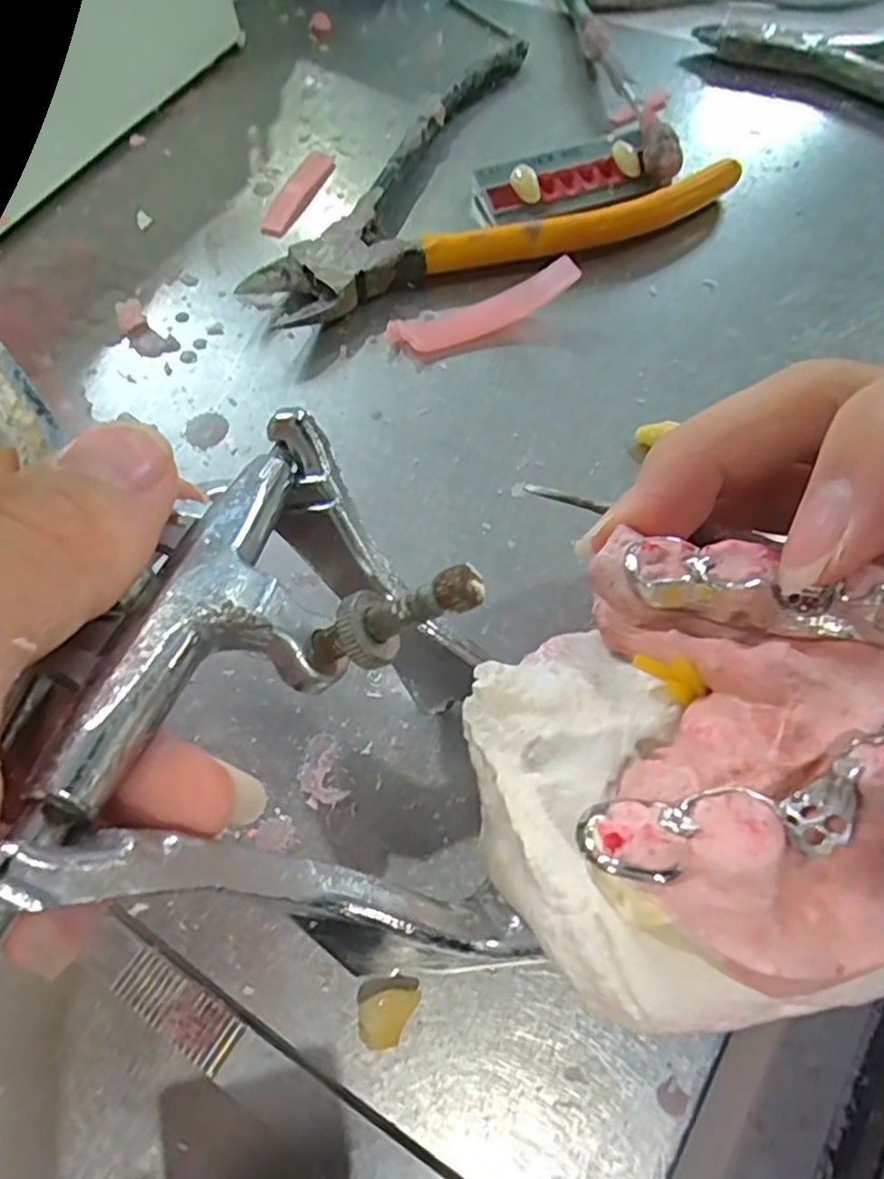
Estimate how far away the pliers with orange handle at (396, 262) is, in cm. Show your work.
Edges: (243, 297), (735, 161)
Physical size ≈ 15.9 cm
Size in pixels = √((735 - 243)² + (297 - 161)²) = 510 px
Focal length ≈ 680 px
Distance = focal length × physical size / size in pixels = 680 × 15.9 / 510 = 21.2 cm
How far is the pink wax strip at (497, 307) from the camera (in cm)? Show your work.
Edges: (391, 346), (581, 275)
Physical size ≈ 5.6 cm
Size in pixels = √((581 - 391)² + (346 - 275)²) = 203 px
Distance = focal length × physical size / size in pixels = 680 × 5.6 / 203 = 18.8 cm
